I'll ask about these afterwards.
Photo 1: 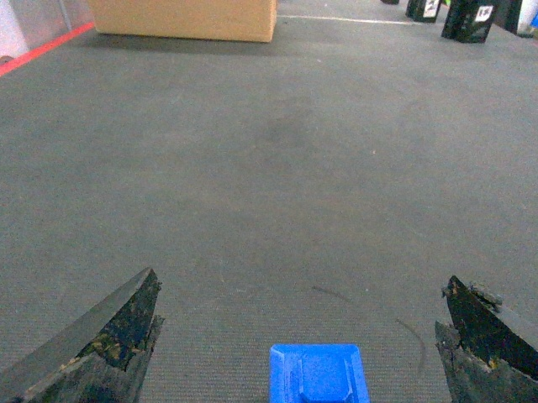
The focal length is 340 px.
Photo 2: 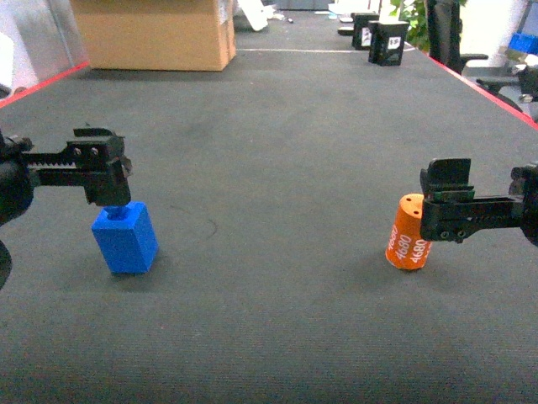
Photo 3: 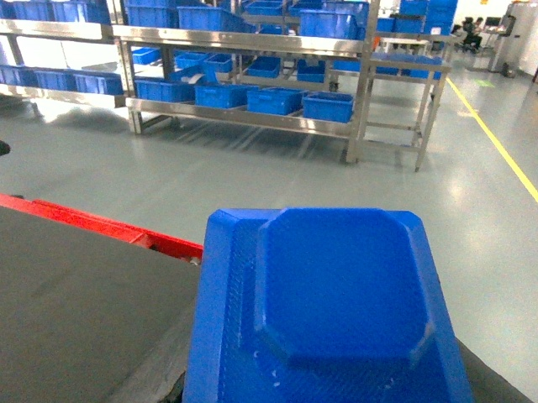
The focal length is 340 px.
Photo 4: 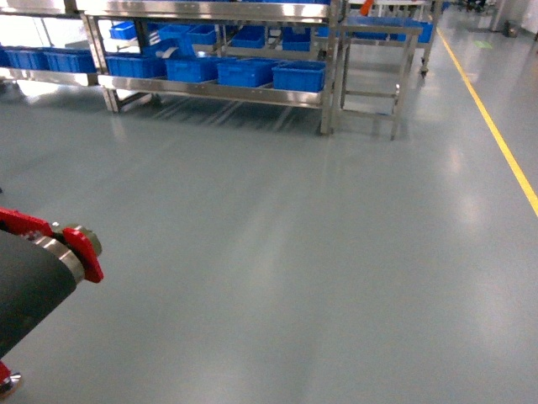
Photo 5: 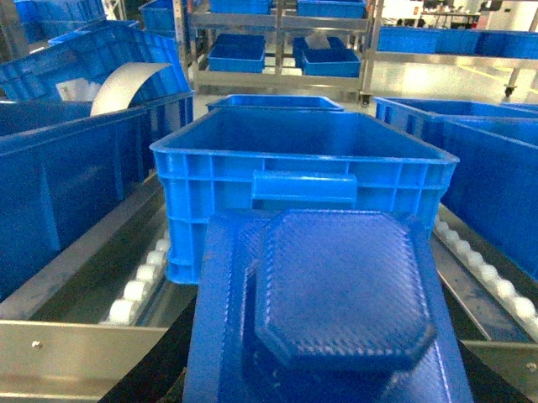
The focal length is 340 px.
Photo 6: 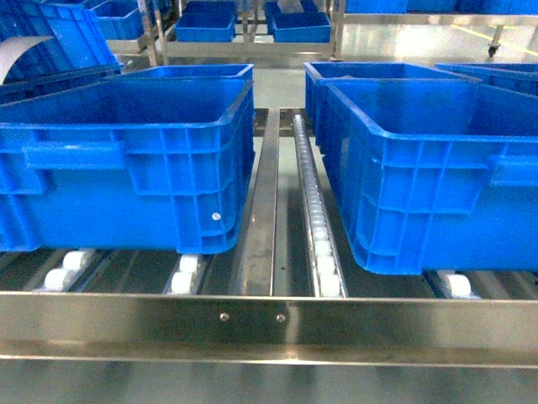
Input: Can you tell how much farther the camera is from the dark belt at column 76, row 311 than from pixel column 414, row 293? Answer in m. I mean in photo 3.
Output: 0.288 metres
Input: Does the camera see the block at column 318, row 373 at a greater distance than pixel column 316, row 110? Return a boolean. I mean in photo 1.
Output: False
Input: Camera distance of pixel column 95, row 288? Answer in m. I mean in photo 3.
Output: 0.379 metres
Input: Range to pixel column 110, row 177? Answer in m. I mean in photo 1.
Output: 0.400 metres
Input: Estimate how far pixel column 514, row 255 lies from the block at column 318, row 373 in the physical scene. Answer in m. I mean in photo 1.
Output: 0.280 metres
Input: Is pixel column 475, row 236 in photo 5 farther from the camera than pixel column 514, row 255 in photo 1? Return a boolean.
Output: True
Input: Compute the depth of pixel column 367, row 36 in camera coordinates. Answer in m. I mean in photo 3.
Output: 2.253 metres
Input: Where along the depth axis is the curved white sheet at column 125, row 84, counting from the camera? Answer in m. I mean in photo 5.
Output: 0.656 metres
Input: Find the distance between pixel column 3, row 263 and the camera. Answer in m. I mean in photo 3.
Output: 0.408 metres
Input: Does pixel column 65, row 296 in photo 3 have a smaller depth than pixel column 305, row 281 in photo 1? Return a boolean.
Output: False
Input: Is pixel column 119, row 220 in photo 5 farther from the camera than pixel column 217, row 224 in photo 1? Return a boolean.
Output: True
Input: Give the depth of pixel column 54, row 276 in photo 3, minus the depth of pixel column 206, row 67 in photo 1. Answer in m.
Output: -0.325 metres
